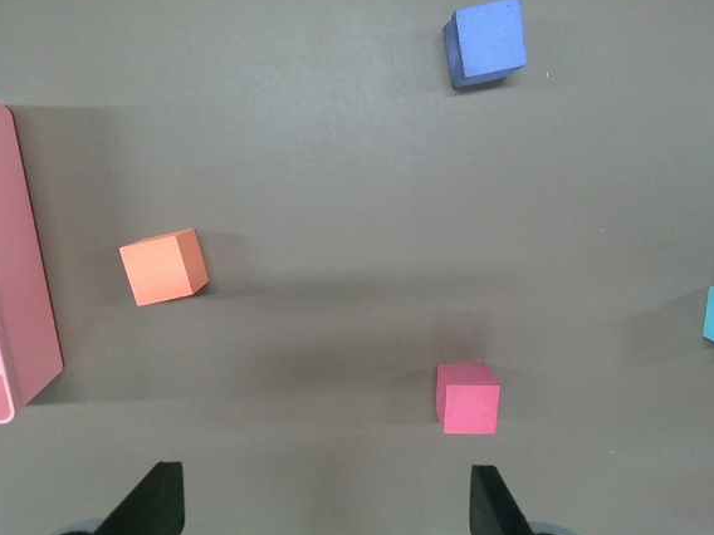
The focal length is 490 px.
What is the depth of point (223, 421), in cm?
59.7
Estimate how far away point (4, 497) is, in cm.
62.0
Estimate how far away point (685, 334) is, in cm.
57.7
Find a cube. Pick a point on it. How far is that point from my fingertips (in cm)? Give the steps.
Where the fingertips would meet: pixel (329, 475), depth ≈ 16.4 cm
Cube: pixel (164, 266), depth ≈ 48.6 cm
Forward = object depth − fingertip depth = 48.6 − 16.4 = 32.2 cm
Right of the fingertips ≈ -18.5 cm
Down from the fingertips ≈ -8.7 cm
Distance = √(forward² + right² + down²) = √(32.2² + (-18.5)² + (-8.7)²) = 38.1 cm
